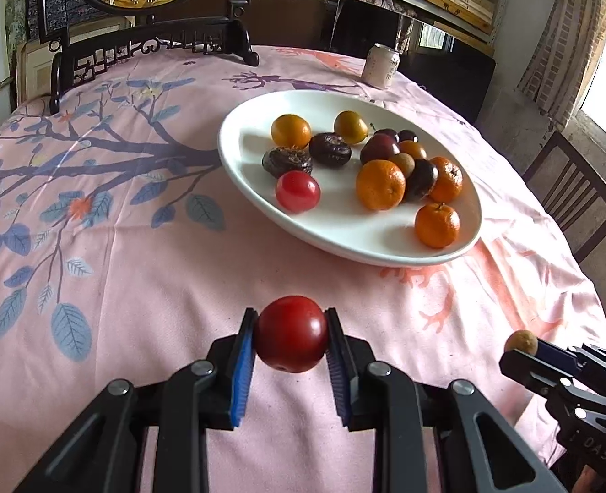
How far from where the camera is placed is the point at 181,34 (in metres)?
0.374

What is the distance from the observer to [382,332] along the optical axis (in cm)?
16.9

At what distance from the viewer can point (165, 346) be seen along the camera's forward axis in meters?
0.134

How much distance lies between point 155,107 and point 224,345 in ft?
1.061

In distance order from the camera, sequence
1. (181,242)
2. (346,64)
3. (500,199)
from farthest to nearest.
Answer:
(346,64)
(500,199)
(181,242)

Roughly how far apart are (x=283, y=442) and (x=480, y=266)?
22.3 centimetres

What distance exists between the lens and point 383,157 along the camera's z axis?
242mm

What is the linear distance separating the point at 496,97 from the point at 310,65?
4.574 ft

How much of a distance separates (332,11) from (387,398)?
1303 mm

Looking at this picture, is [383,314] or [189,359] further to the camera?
[383,314]

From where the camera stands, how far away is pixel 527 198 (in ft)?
1.104

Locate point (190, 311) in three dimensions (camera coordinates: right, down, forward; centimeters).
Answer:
(-6.5, 3.8, 15.0)

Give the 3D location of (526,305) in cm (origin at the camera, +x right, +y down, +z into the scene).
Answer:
(22.2, 5.9, 20.8)

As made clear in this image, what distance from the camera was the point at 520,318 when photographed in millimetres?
197

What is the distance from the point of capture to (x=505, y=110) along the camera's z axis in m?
1.164

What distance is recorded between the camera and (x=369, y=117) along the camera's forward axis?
320 mm

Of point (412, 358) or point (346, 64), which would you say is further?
point (346, 64)

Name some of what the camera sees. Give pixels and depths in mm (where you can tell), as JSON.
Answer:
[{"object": "plate", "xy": [348, 241]}, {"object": "red tomato", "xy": [291, 340], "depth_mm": 101}]
